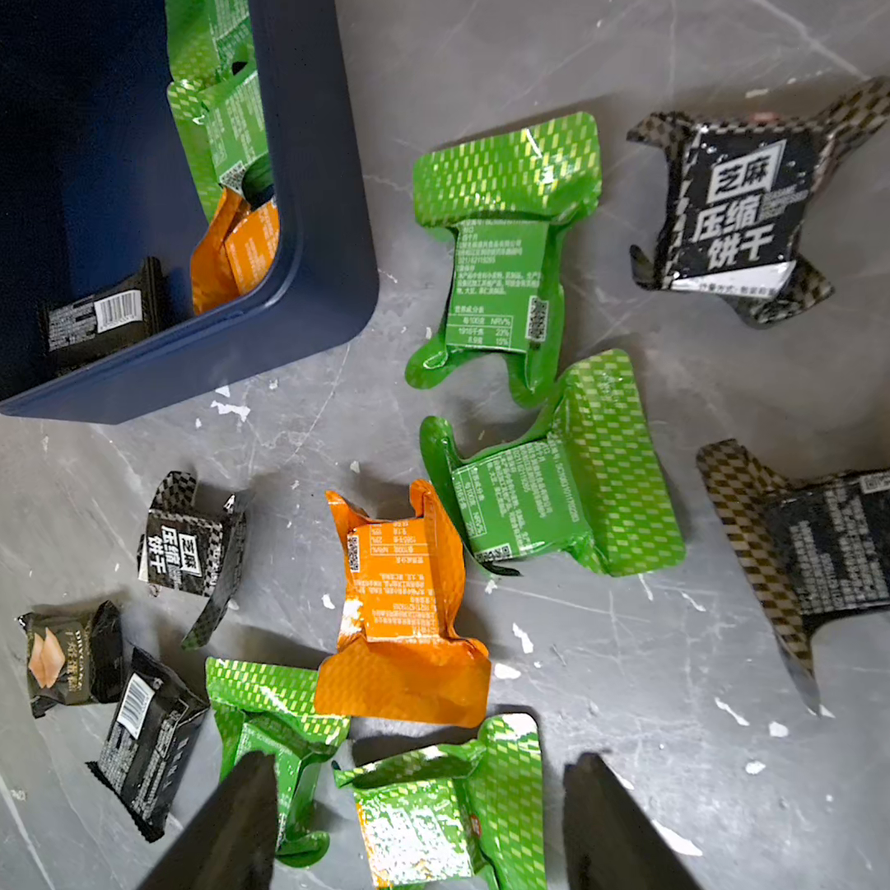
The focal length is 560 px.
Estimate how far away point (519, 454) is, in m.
0.189
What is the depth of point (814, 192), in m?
0.155
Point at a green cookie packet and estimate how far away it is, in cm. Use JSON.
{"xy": [445, 800], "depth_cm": 19.7}
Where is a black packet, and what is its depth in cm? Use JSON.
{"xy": [138, 766], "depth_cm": 26.1}
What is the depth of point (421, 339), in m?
0.224
